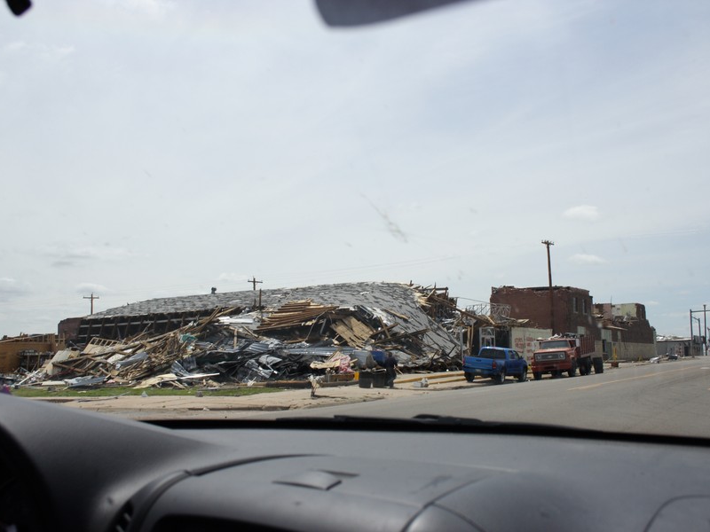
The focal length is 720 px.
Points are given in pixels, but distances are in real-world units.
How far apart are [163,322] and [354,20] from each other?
45.2m

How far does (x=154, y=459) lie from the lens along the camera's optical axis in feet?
8.49

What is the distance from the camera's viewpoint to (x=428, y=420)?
3910mm

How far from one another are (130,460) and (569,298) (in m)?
68.4

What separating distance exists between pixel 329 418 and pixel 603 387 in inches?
785

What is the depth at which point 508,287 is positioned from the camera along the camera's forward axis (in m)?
72.0

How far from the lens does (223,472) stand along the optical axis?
2.40 metres

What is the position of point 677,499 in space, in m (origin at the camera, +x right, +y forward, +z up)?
(1.09, 2.41, -0.79)

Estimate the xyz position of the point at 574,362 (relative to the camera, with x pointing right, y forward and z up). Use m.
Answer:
(11.73, 38.15, -5.14)

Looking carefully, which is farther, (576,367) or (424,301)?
(424,301)

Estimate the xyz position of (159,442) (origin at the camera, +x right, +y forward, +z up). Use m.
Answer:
(-0.73, 2.69, -0.66)

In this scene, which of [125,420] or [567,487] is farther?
[125,420]

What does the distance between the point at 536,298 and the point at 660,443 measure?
6826 cm

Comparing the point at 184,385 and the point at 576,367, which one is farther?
the point at 576,367

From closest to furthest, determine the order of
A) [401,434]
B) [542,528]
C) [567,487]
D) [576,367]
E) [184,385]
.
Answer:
[542,528] < [567,487] < [401,434] < [184,385] < [576,367]

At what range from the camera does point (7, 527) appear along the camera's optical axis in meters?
2.55

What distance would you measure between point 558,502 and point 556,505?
37mm

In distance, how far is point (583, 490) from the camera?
238cm

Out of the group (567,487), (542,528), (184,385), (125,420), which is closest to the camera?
(542,528)

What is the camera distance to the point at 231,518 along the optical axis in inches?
79.8

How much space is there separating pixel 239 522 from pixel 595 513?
3.60 feet

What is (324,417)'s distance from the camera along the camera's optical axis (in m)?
4.22

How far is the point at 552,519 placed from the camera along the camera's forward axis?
209 cm
